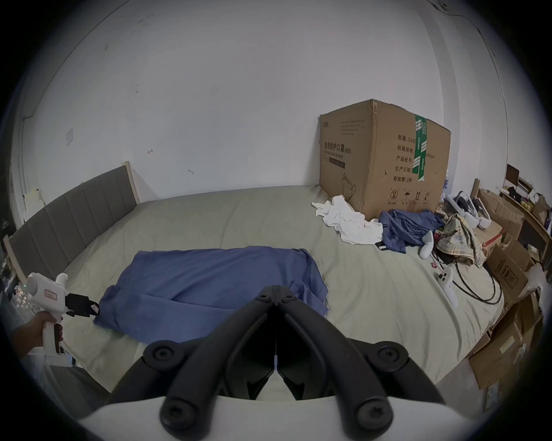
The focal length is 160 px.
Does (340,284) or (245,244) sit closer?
(340,284)

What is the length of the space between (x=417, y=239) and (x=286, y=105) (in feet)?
3.415

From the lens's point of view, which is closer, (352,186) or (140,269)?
(140,269)

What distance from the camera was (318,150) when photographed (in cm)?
105.1

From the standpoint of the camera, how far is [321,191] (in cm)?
100.6

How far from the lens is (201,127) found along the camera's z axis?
91.9 centimetres

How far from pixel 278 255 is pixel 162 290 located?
345 mm

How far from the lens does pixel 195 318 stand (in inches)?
11.34

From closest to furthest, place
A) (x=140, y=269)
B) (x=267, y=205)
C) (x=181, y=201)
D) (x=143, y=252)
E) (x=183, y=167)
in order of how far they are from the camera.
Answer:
(x=140, y=269)
(x=143, y=252)
(x=267, y=205)
(x=181, y=201)
(x=183, y=167)

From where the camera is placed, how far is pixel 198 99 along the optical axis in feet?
2.683

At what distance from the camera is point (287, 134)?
989 mm

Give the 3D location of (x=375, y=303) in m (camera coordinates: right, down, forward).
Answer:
(0.235, 0.193, 0.308)

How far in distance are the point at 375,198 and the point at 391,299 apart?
0.391 m

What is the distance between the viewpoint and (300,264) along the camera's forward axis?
1.351ft

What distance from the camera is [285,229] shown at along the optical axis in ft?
2.010

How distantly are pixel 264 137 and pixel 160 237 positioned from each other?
85.4 cm

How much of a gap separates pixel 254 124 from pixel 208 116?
1.067 ft

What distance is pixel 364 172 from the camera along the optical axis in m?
0.542

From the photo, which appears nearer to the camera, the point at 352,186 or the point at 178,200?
the point at 352,186

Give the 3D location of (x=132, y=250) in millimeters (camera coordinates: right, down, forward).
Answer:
(-600, 123, 505)

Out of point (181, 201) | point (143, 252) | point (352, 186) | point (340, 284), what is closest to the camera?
point (340, 284)

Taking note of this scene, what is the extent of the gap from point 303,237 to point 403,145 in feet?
1.746

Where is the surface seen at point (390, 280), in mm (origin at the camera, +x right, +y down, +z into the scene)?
(314, 162, 359)
